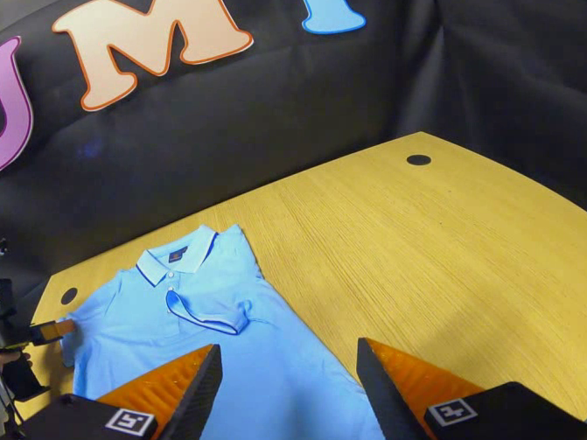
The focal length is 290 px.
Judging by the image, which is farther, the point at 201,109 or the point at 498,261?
the point at 201,109

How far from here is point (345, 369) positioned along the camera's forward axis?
249 millimetres

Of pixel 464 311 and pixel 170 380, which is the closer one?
pixel 170 380

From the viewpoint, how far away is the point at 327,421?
0.204 m

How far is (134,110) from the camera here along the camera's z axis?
439mm

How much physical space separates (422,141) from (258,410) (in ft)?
2.481

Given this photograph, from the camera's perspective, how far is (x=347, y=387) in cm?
23.1

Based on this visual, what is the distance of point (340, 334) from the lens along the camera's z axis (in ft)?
0.954

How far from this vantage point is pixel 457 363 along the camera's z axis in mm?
220

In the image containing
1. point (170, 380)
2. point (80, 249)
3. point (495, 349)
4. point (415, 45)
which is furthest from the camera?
point (415, 45)

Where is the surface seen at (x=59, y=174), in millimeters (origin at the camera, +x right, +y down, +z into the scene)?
(-483, -113, 422)

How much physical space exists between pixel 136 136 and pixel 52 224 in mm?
309

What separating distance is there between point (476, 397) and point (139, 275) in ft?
1.703

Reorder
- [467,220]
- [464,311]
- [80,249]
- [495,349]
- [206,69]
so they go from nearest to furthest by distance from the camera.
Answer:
[495,349], [464,311], [467,220], [206,69], [80,249]

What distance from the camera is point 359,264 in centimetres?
37.5

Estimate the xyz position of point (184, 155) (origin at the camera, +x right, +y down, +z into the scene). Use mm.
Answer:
(-223, -152, 530)

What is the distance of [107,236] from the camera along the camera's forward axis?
1.770ft

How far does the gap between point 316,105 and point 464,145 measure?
1.926 feet

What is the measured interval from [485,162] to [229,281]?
1.993 feet

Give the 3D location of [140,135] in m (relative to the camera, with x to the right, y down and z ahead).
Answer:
(-0.300, -0.193, 0.469)

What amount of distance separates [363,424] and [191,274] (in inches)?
13.62

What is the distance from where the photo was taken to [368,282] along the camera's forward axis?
1.131 feet

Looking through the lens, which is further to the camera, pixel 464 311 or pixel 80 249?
pixel 80 249
